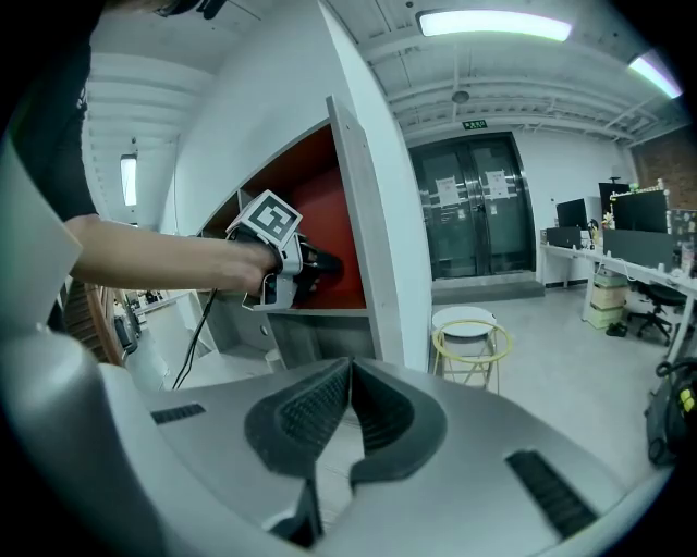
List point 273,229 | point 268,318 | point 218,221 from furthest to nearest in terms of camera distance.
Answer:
point 218,221
point 268,318
point 273,229

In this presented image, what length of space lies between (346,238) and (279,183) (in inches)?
7.94

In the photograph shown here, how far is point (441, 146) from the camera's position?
2.125 m

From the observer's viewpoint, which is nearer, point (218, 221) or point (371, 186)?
point (371, 186)

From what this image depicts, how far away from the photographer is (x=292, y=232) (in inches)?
8.53

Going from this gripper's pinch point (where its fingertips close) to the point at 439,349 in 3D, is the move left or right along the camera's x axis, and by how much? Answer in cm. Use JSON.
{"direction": "right", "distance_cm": 36.4}

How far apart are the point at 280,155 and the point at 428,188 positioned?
2944 millimetres

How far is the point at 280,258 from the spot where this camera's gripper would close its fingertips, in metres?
0.153

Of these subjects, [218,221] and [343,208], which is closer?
[343,208]

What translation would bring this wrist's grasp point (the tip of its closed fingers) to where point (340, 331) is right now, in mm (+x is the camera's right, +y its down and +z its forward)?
(-23, 89, 323)

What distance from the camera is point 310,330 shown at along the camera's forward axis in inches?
18.06

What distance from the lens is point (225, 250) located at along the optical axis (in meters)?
0.171

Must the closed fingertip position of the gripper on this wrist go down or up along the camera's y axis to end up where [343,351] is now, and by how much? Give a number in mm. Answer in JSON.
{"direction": "down", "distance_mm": 155}

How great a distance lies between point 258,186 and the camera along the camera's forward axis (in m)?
0.309

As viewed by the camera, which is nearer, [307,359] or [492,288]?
[307,359]

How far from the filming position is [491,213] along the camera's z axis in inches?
83.23

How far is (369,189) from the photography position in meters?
0.239

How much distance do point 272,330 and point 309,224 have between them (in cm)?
25.4

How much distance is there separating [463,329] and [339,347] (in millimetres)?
1000

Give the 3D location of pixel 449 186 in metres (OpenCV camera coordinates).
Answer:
(1.622, -1.532, 2.293)

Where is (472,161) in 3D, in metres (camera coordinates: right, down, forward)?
(1.981, -1.928, 2.003)

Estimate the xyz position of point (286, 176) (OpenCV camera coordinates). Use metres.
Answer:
(-0.135, -0.214, 0.300)

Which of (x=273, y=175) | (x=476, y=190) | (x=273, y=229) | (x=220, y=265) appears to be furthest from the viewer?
(x=476, y=190)

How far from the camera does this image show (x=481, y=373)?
873mm

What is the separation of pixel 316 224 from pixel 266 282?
180 millimetres

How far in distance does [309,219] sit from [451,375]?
1227mm

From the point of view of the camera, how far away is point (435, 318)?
1.295 m
